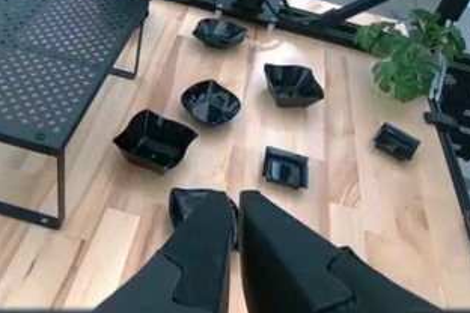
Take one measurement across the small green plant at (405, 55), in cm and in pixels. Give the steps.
Real size ≈ 16.5 cm
Edge pixels: (373, 69), (461, 34)
Size in the image = √((461 − 373)² + (69 − 34)²) = 95 px
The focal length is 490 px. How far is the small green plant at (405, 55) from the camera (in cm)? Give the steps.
Distance = focal length × real size / size in the image = 490 × 16.5 / 95 = 85.1 cm
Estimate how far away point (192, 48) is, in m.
0.856
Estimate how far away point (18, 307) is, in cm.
46.4
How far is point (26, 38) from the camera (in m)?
0.555
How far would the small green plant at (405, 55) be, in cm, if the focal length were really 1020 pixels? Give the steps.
Distance = focal length × real size / size in the image = 1020 × 16.5 / 95 = 177.2 cm
